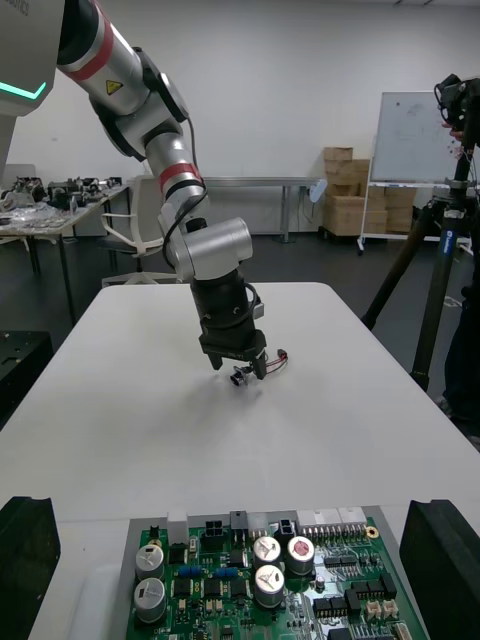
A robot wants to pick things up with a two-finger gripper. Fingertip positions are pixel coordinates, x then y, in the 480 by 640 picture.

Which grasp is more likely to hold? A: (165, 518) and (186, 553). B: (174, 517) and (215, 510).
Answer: A

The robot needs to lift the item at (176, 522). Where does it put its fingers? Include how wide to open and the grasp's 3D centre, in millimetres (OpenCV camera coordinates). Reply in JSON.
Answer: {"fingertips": [[156, 539], [200, 529]], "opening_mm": 30, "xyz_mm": [-39, 150, 275]}

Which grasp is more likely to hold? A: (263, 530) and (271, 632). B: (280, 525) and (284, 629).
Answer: A

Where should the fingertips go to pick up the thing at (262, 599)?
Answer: [[242, 605], [317, 542]]

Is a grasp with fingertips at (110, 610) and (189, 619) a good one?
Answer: Yes

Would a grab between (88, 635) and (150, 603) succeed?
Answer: No

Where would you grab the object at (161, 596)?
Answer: [[111, 616], [190, 596]]

